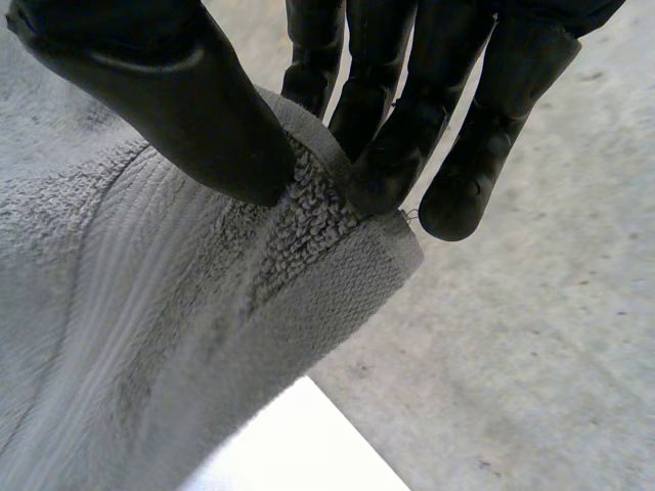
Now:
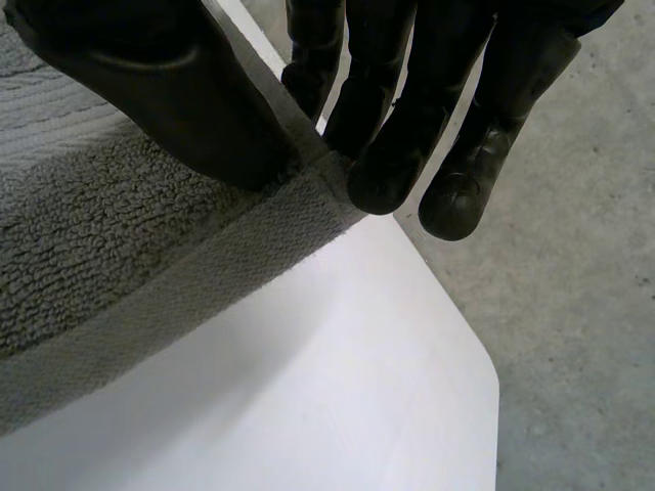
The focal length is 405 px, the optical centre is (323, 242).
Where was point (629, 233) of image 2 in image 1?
out of view
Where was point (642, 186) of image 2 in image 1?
out of view
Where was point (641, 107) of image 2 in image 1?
out of view
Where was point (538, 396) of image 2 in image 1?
out of view
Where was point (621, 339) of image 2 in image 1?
out of view
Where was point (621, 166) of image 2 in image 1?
out of view
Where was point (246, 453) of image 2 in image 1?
out of view
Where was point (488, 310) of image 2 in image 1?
out of view
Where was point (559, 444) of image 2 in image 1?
out of view
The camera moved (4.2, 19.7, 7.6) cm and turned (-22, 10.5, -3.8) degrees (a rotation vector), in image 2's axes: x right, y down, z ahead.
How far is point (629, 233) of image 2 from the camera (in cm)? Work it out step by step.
Match in image 1: out of view, so can't triangulate
Depth by eye ≈ 47.2 cm
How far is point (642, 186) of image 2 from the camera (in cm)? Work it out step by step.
Match in image 1: out of view, so can't triangulate
Depth by eye ≈ 45.7 cm
